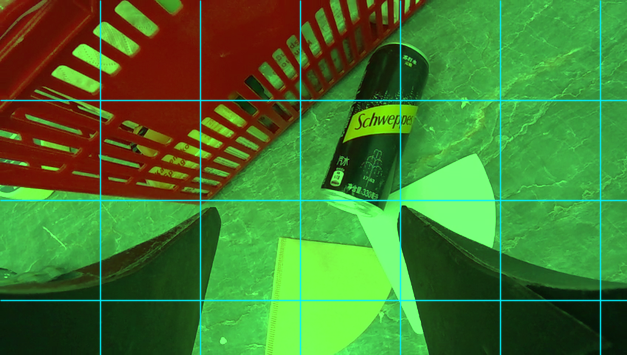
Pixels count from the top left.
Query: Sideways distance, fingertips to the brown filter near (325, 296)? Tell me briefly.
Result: 0.6 inches to the right or so.
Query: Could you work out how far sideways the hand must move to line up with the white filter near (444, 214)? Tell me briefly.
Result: Looks like 4.6 inches to the right.
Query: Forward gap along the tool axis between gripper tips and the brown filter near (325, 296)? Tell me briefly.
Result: 0.7 inches more.
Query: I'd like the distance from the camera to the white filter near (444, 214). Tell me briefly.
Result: 10.7 inches from the camera.
